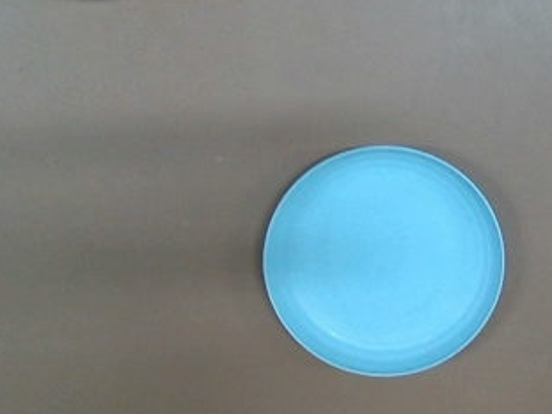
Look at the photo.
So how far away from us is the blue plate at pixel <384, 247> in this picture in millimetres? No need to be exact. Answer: The blue plate at pixel <384, 247> sits about 593 mm away.
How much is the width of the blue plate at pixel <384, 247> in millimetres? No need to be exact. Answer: roughly 205 mm
